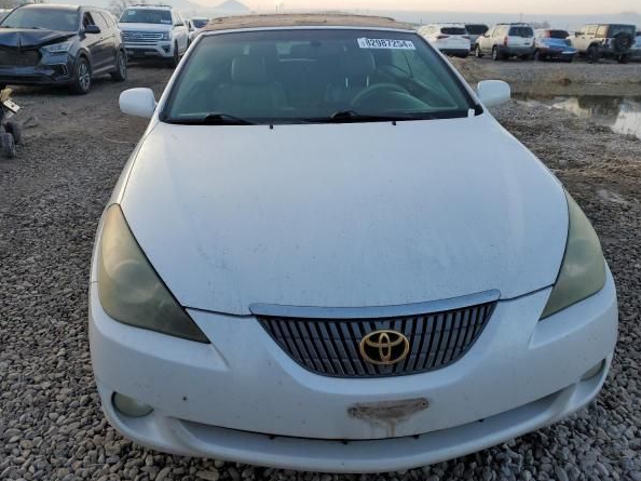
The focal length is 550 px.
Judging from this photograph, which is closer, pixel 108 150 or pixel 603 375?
pixel 603 375

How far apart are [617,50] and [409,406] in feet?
97.4

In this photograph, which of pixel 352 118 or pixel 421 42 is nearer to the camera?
pixel 352 118

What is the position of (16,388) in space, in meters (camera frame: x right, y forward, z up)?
(-1.27, 2.31, -0.62)

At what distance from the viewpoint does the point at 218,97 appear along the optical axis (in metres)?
2.78

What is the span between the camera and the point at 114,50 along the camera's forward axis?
37.3 feet

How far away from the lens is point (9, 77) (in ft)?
29.3

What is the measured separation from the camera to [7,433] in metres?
2.06

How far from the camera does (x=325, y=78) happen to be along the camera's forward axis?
9.55 ft

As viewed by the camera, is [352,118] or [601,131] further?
[601,131]

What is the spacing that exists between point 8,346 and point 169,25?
14336 mm

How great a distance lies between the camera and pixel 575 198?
14.8 ft

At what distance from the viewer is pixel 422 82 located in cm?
300

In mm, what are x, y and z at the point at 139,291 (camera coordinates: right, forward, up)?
(-537, 1634, -151)

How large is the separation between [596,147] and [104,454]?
21.8ft

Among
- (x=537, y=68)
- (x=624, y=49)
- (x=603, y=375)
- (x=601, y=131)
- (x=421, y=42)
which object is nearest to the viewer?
(x=603, y=375)

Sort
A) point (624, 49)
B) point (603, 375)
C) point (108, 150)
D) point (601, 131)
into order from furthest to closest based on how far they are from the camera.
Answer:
point (624, 49) → point (601, 131) → point (108, 150) → point (603, 375)

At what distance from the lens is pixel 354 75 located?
2.97 meters

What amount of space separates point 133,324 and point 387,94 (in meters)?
1.84

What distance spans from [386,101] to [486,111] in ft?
1.71

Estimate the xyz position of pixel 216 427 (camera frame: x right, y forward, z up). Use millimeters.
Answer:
(-298, 1575, -535)

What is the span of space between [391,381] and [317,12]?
3.54 m

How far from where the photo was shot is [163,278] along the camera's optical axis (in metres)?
1.62
